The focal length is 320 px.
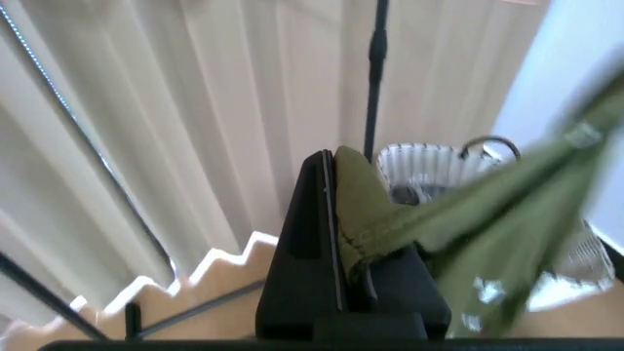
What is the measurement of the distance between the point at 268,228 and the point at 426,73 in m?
0.732

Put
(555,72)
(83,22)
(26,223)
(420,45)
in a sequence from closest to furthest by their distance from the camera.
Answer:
(83,22) → (26,223) → (420,45) → (555,72)

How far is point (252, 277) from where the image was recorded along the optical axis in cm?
112.7

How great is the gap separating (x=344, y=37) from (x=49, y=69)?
0.604m

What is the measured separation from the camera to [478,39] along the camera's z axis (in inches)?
38.29

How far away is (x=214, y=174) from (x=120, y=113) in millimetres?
273

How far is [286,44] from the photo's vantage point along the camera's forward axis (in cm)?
77.8

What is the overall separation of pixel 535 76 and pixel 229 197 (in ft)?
3.695

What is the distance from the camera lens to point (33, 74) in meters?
0.563

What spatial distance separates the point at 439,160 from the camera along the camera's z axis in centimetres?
90.8

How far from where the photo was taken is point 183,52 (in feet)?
2.244

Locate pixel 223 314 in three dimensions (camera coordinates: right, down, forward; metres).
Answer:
(-0.273, 0.461, 1.036)

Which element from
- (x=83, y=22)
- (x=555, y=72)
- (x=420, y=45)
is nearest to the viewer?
(x=83, y=22)

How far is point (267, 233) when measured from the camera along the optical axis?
46.36 inches

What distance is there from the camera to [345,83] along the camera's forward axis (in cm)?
86.3

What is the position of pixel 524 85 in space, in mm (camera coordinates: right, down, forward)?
(786, -318, 1156)

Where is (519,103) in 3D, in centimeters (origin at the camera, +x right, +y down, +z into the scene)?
(79.3, -25.9, 119.4)

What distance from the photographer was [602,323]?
92.9 centimetres

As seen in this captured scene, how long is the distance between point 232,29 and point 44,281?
3.014ft

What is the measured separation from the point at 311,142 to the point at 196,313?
667 mm

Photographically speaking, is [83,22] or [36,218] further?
[36,218]

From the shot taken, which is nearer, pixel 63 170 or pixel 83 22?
pixel 83 22

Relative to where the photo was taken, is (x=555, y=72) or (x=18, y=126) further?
(x=555, y=72)
